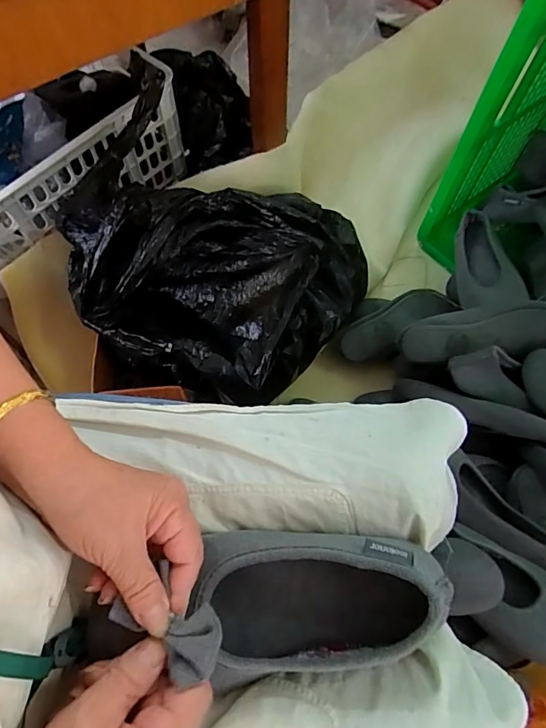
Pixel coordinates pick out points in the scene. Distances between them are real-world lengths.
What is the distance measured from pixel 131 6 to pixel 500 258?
2.207 feet

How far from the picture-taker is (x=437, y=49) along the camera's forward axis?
1107mm

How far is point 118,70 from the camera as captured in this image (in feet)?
2.81

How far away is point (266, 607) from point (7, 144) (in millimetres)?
782

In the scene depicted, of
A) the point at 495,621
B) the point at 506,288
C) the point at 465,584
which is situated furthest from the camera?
the point at 506,288

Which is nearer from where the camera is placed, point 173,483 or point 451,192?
point 173,483

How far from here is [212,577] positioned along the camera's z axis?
30.2 cm

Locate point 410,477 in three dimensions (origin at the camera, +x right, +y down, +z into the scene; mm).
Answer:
(100, 83, 335)

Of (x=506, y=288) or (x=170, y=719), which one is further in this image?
(x=506, y=288)

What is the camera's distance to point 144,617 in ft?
0.86

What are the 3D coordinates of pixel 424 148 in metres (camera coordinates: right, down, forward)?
(0.338, -0.482, 1.041)

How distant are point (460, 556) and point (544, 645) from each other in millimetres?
161

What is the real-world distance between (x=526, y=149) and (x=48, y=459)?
1.06m

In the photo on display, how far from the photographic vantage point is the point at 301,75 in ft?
3.52

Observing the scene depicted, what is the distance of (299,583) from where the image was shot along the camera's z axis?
0.32 m

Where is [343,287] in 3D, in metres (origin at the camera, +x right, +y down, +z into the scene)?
(0.115, -0.125, 0.753)

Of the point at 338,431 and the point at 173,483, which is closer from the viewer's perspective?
the point at 173,483

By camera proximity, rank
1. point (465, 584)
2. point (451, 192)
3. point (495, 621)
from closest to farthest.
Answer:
point (465, 584) < point (495, 621) < point (451, 192)

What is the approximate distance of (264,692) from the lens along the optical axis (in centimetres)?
29.2

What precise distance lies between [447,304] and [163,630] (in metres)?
0.73

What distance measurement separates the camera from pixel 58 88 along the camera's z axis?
79.6 centimetres

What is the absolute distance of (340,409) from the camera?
38.8 centimetres

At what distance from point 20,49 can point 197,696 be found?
0.57m
